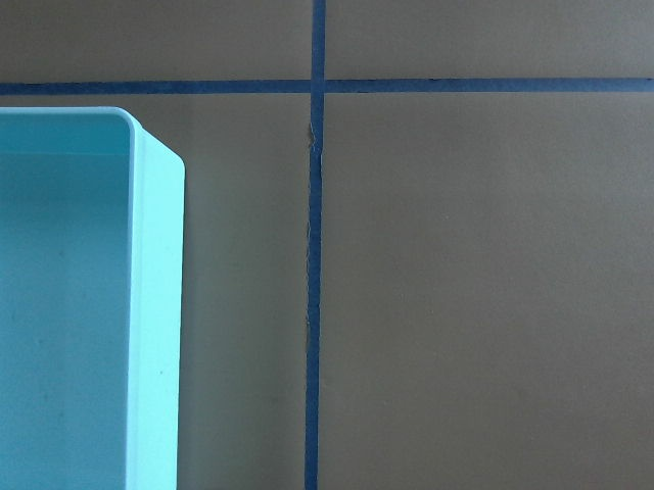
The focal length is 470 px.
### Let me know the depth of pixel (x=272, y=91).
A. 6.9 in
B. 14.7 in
B

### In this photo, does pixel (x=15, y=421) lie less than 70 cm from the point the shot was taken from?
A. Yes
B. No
A

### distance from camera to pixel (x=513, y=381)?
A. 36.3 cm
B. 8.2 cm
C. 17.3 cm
A

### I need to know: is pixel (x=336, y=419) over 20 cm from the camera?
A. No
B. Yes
B

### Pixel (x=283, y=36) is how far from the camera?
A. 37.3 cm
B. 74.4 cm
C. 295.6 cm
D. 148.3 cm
A

